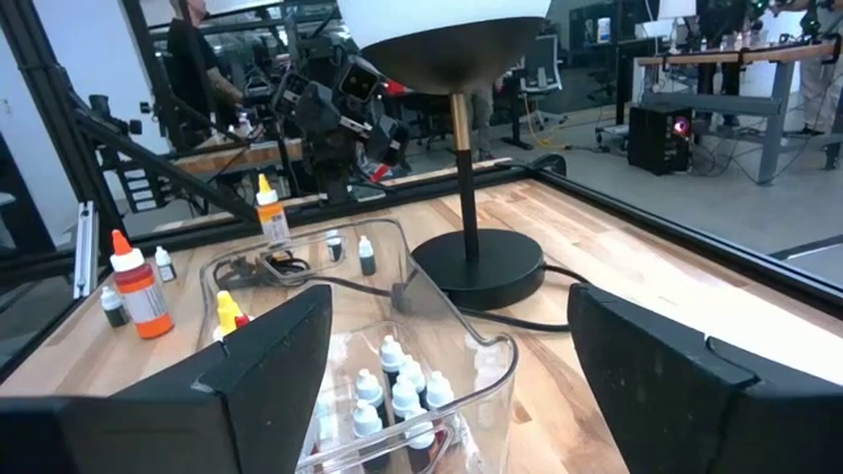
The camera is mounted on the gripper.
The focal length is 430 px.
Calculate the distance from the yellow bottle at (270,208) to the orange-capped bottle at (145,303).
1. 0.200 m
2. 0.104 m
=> 1
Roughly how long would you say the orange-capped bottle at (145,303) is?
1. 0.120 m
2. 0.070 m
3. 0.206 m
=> 1
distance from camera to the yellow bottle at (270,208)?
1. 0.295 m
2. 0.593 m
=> 2
